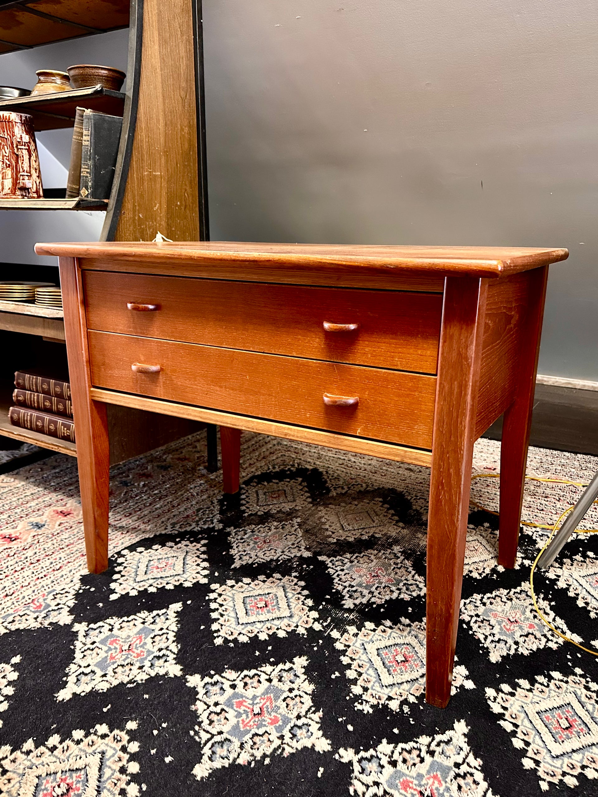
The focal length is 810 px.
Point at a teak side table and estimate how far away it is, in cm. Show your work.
Position in the image: (319, 370)
Edges: (68, 314), (530, 413)
Apparent span = √((530 − 68)² + (413 − 314)²) = 472 px
Real span ≈ 74.2 cm
Depth = focal length × real span ÷ apparent span = 810 × 74.2 ÷ 472 = 127.3 cm
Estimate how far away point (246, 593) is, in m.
1.51
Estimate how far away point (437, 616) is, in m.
1.22
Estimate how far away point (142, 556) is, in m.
1.64
